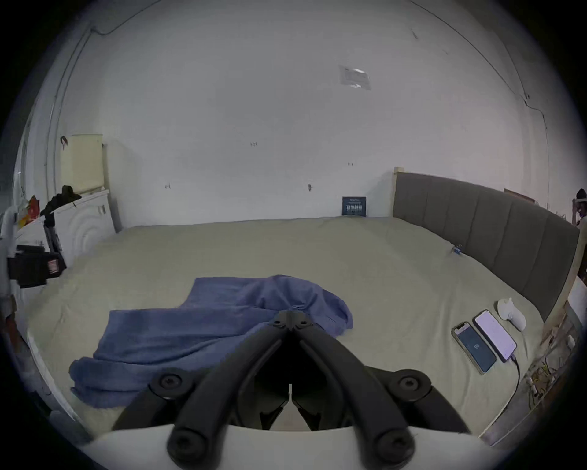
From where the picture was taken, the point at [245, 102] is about 32.8 inches away.
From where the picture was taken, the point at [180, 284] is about 16.6 inches away.
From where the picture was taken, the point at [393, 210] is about 40.6 inches away.
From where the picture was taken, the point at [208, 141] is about 35.3 inches away.
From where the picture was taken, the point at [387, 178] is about 42.1 inches away.
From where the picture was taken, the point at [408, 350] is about 9.2 inches away.
